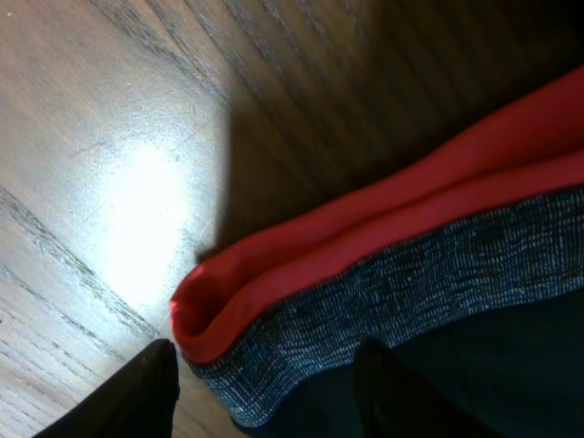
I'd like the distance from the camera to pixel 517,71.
9.8 centimetres
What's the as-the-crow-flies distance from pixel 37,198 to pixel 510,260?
12.8 centimetres
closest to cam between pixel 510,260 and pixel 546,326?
pixel 510,260
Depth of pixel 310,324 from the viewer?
10.6 centimetres
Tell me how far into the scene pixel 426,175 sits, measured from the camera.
10.2 centimetres
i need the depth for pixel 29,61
9.1 centimetres
